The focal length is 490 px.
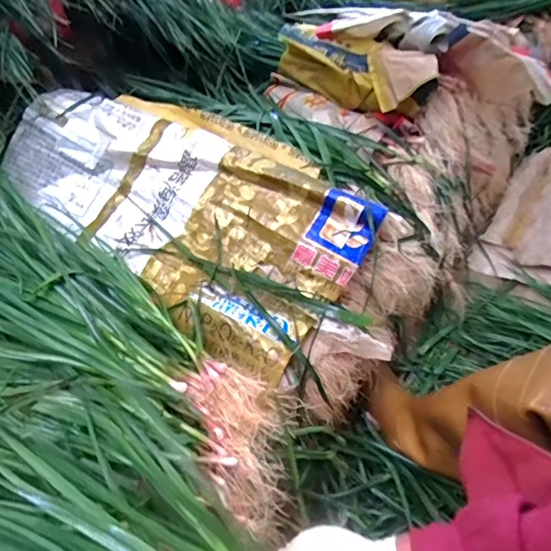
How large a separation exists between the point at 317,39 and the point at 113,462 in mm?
898

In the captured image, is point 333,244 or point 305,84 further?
point 305,84

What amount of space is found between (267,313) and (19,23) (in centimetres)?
56.9

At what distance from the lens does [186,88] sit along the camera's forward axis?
102.2cm

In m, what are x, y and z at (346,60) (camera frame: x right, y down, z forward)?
(0.146, -0.440, 1.011)

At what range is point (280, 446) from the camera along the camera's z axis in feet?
2.045

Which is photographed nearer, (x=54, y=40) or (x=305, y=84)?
(x=54, y=40)

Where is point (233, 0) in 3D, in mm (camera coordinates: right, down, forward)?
(-108, -700, 1254)

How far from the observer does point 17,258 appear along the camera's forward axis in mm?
699

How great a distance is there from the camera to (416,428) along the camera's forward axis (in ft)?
2.393

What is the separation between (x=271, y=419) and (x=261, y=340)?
0.105m

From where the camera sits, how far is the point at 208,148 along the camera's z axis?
0.813 meters

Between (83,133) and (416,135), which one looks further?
(416,135)

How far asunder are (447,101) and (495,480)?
2.449 feet

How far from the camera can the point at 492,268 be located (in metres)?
1.179

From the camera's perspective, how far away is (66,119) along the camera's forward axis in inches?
32.10

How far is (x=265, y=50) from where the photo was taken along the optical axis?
1.082m

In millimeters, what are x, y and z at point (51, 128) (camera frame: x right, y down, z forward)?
(-370, -243, 810)

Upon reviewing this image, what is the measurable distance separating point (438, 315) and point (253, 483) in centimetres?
61.7

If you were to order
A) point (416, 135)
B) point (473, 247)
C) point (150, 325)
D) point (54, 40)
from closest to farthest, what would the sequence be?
1. point (150, 325)
2. point (54, 40)
3. point (416, 135)
4. point (473, 247)

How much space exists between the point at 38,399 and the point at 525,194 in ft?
4.146

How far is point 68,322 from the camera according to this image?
67.1 centimetres

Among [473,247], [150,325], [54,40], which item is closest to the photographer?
[150,325]
